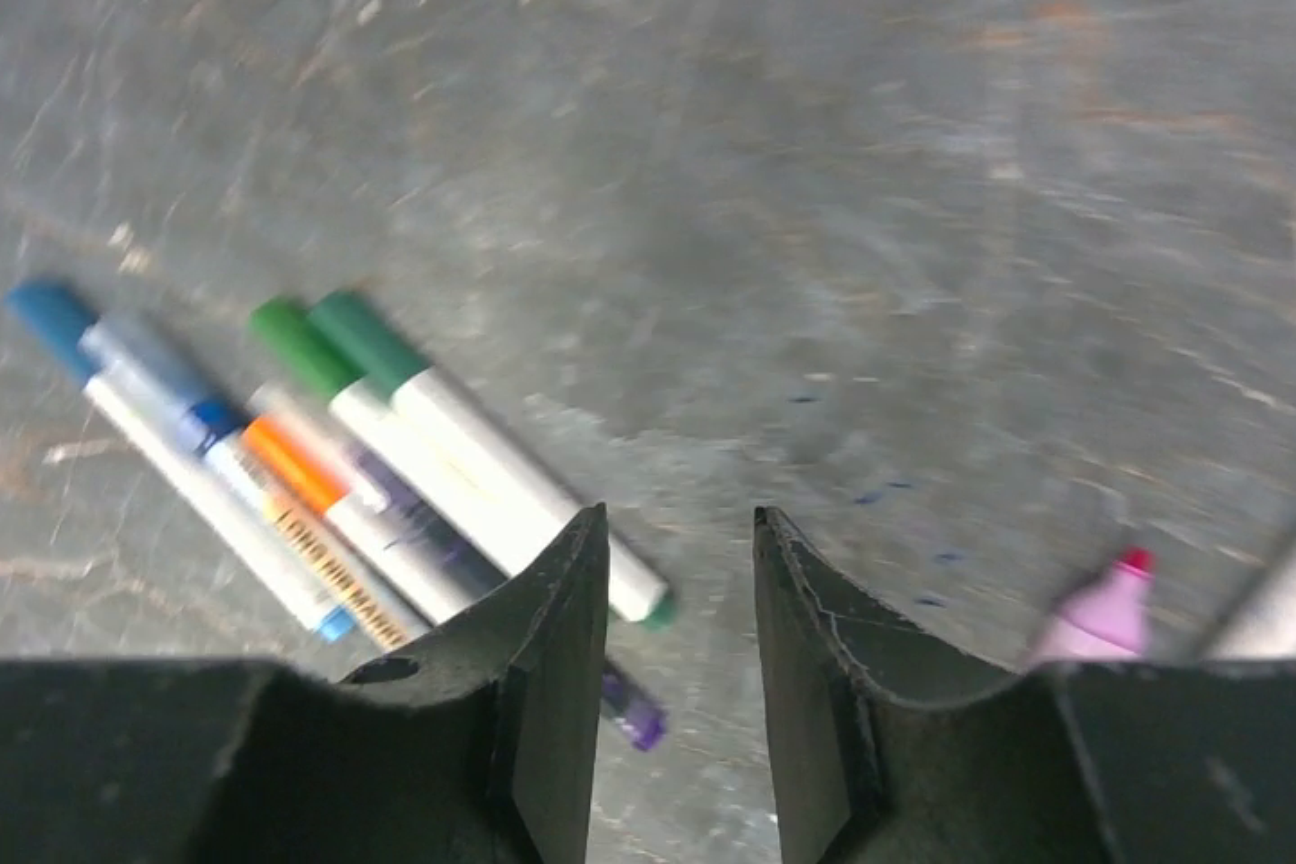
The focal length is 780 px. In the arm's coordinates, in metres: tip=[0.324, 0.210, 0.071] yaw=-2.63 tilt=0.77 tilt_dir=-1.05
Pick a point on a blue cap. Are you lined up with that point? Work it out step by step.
Blue cap: pixel (45, 305)
Where the gripper would land, going straight down: (688, 469)
Gap right in the picture ≈ -0.168 m
Gap up in the picture ≈ 0.045 m
Picture right, in the arm's axes = (cos(yaw), sin(yaw)) = (cos(-2.63), sin(-2.63)) = (-0.872, -0.490)
Picture up, in the arm's axes = (-sin(yaw), cos(yaw)) = (0.490, -0.872)
Move = gap right × picture right + gap up × picture up = -0.168 × (-0.872, -0.490) + 0.045 × (0.490, -0.872) = (0.169, 0.043) m
New position = tip + move = (0.324, 0.210) + (0.169, 0.043) = (0.493, 0.253) m
Length of the move = √(0.169² + 0.043²) = 0.174 m
Lined up (within 0.02 m)? 0.174 ≥ 0.02, so no
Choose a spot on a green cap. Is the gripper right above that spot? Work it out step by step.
Green cap: pixel (342, 314)
Where the gripper would land, going straight down: (688, 469)
Gap right in the picture ≈ -0.090 m
Gap up in the picture ≈ 0.041 m
Picture right, in the arm's axes = (cos(yaw), sin(yaw)) = (cos(-2.63), sin(-2.63)) = (-0.872, -0.490)
Picture up, in the arm's axes = (-sin(yaw), cos(yaw)) = (0.490, -0.872)
Move = gap right × picture right + gap up × picture up = -0.090 × (-0.872, -0.490) + 0.041 × (0.490, -0.872) = (0.099, 0.008) m
New position = tip + move = (0.324, 0.210) + (0.099, 0.008) = (0.423, 0.218) m
Length of the move = √(0.099² + 0.008²) = 0.099 m
Lined up (within 0.02 m)? 0.099 ≥ 0.02, so no
